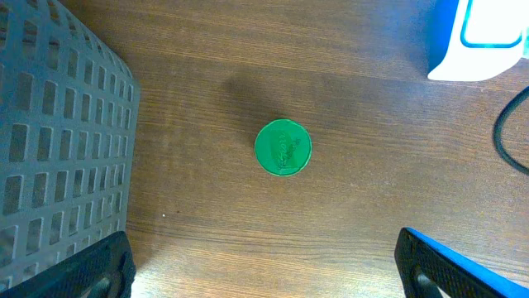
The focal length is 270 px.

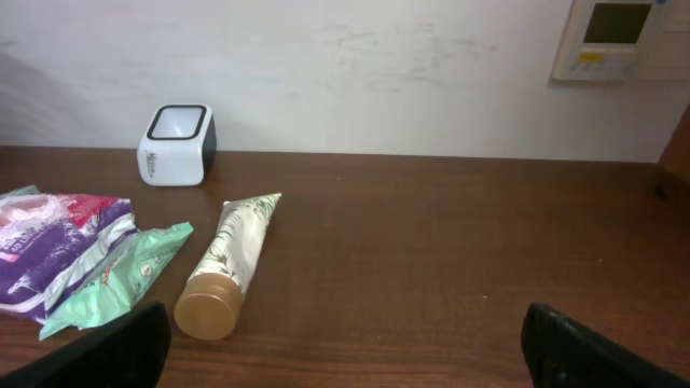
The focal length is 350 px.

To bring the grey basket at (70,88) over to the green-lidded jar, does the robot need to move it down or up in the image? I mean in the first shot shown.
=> Down
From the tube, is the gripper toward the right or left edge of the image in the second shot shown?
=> Right
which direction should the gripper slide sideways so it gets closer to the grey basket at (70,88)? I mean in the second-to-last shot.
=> Left
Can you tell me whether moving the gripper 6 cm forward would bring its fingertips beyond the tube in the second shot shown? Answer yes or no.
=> No
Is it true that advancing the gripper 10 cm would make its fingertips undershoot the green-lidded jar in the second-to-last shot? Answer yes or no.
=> Yes
